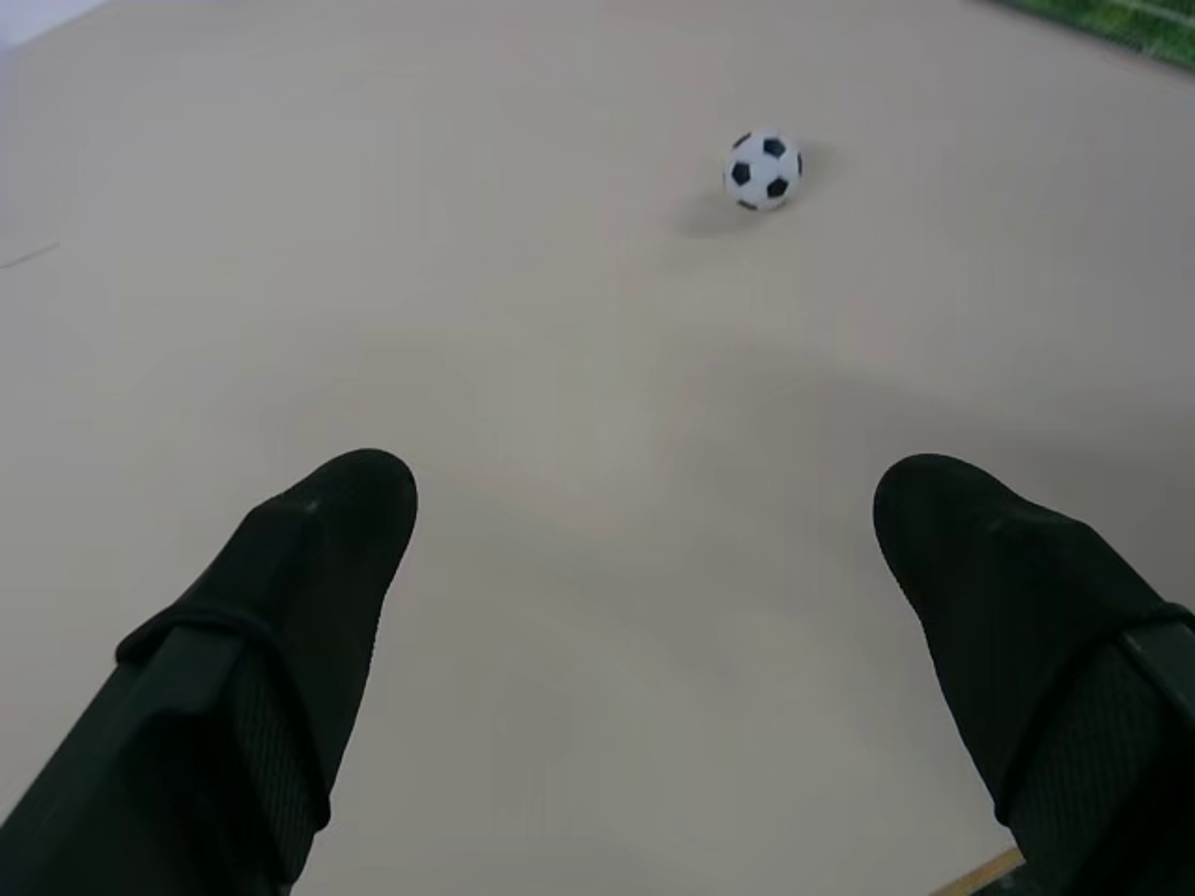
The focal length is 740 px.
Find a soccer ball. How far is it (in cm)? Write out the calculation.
Pixel: (764, 168)
Edge pixels: (723, 170), (801, 170)
Span in pixels = 801 - 723 = 78 px
True span ≈ 2.5 cm
Depth = focal length × true span / span in pixels = 740 × 2.5 / 78 = 23.7 cm
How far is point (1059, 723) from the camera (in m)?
0.067
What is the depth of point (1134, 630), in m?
0.063
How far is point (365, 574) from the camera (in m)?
0.086
